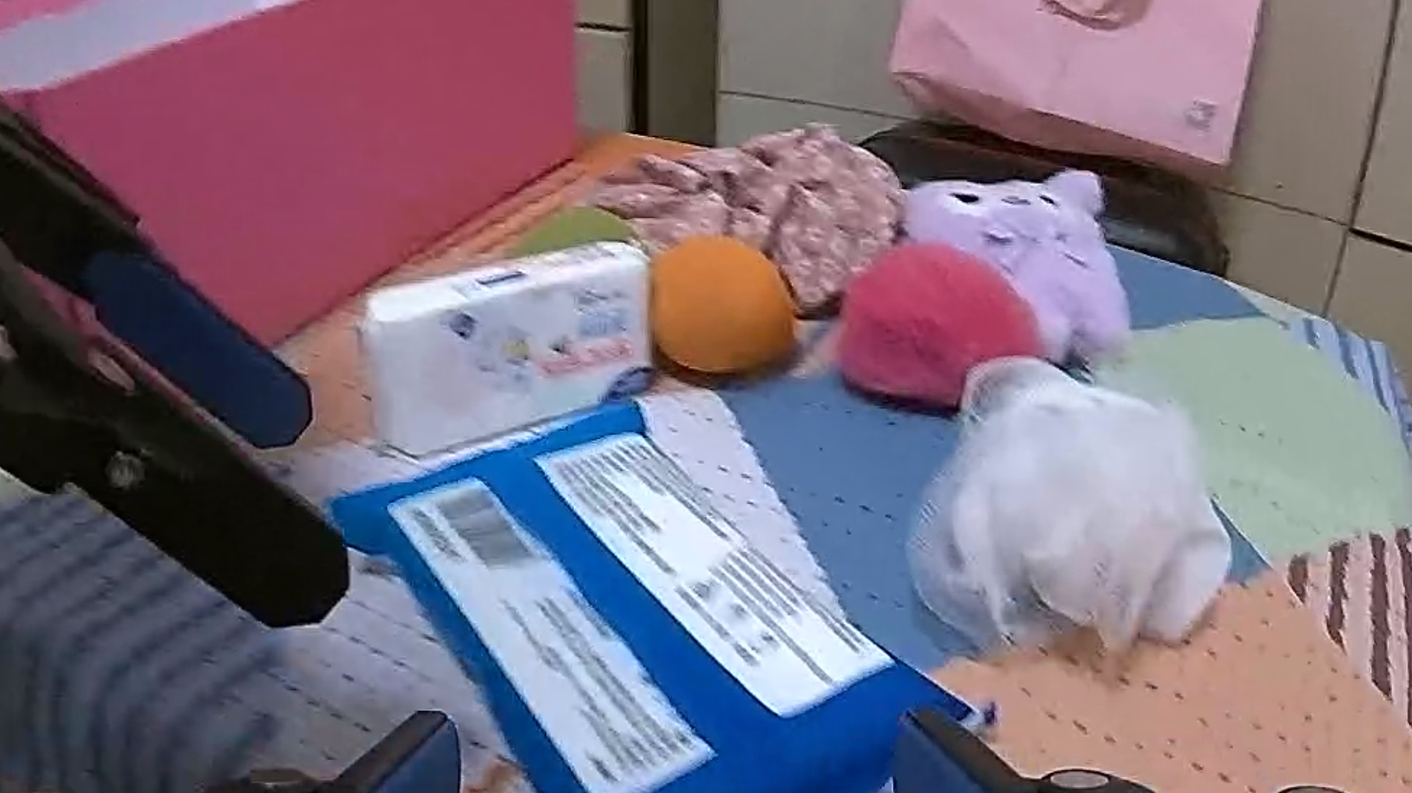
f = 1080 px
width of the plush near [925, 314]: 5.8 cm
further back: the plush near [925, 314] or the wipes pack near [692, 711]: the plush
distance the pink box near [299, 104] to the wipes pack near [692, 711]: 23.5 cm
